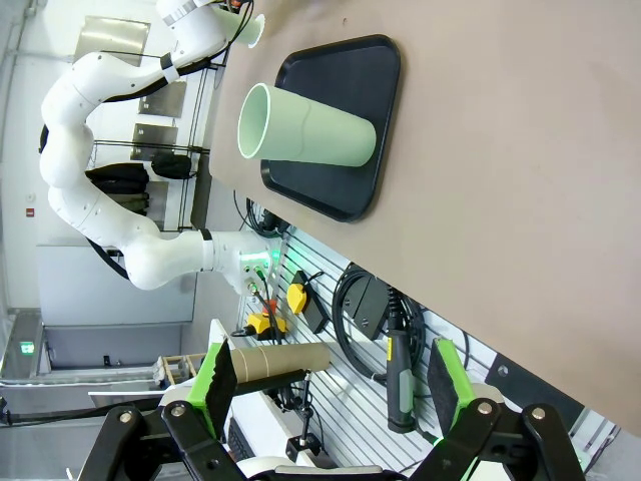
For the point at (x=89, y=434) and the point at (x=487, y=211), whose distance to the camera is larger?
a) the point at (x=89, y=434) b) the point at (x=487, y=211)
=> a
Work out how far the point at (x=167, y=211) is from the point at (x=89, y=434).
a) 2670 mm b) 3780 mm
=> a
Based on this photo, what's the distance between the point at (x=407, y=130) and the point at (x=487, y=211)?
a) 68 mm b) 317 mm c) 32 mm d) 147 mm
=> d
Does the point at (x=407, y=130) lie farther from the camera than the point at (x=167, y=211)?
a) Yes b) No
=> b
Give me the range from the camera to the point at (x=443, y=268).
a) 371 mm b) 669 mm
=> a
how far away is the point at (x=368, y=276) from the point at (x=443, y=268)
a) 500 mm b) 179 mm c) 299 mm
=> c
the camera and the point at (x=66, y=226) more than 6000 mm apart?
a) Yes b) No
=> b
